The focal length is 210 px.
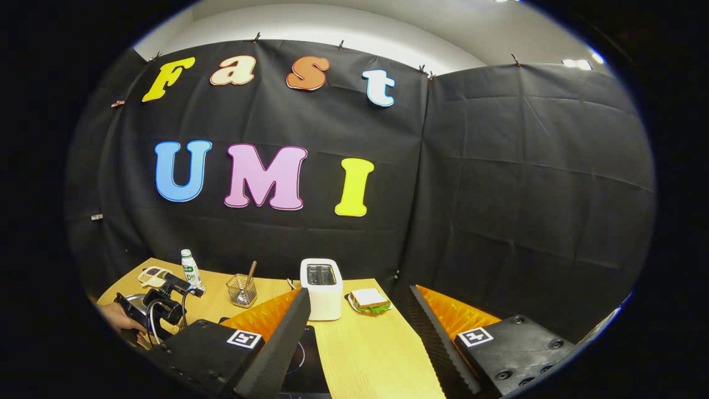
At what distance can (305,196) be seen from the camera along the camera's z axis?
0.923 metres

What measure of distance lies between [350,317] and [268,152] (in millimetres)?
845

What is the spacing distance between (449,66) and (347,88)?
47.28 inches

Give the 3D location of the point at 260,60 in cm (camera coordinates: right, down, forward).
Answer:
(-51.8, -85.7, 74.8)

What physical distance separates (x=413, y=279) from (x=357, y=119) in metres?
1.040

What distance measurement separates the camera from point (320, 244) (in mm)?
957

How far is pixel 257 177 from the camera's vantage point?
2.775 feet

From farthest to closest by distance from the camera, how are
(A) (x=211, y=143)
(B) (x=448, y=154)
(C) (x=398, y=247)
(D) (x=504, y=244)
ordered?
(C) (x=398, y=247)
(B) (x=448, y=154)
(A) (x=211, y=143)
(D) (x=504, y=244)

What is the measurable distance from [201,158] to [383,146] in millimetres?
940

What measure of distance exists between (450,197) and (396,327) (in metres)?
0.725

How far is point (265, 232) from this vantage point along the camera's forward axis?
871mm

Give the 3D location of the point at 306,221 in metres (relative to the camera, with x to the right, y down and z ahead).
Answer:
(-0.229, 0.116, 0.929)

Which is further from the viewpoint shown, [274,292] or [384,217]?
[384,217]

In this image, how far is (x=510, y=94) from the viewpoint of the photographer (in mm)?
648

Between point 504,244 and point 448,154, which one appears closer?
point 504,244

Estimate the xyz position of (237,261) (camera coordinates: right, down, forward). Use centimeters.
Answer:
(-58.2, 34.5, 82.9)

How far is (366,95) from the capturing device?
0.995 metres

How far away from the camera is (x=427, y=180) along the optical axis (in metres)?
1.072

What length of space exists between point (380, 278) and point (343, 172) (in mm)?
719

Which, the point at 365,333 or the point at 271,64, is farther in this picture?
the point at 271,64

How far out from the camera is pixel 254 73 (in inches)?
29.73

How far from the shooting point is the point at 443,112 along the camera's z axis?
102.6cm

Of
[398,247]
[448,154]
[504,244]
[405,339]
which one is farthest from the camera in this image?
[398,247]
